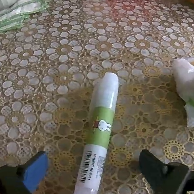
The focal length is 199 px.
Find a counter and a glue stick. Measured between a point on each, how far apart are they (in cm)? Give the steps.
Counter: pixel (10, 89), depth: about 20.5 cm
Glue stick: pixel (99, 132), depth: about 15.9 cm
Offset in the image plane: about 10.4 cm
Depth offset = 20.5 - 15.9 = 4.6 cm
Total distance = sqrt(offset in the image plane^2 + depth offset^2) = sqrt(10.4^2 + 4.6^2) = 11.4 cm
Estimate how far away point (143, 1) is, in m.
0.293
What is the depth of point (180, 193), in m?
0.073
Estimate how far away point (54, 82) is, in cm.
20.9
